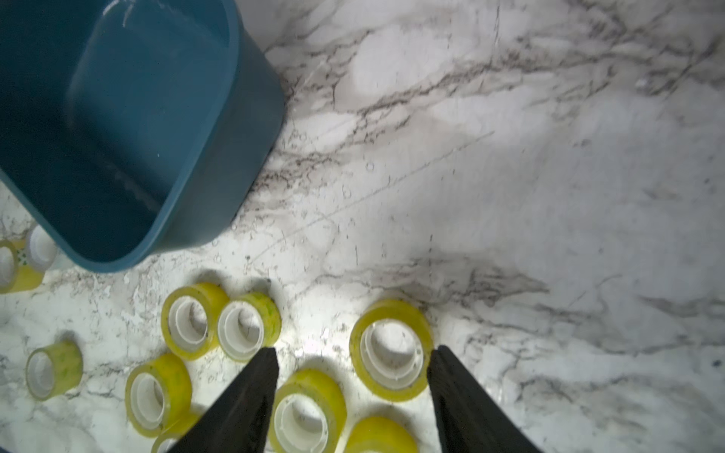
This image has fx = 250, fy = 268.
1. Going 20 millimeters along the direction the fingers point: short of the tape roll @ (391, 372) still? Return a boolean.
True
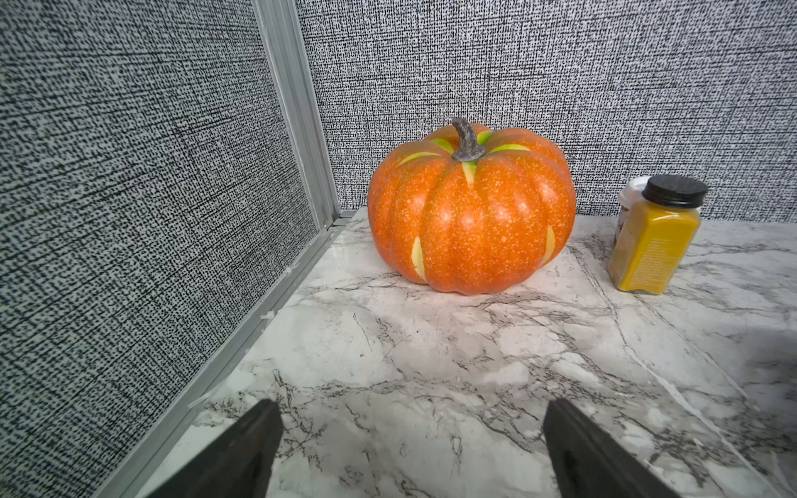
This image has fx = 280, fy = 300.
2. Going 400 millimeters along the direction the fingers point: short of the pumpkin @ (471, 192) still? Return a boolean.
False
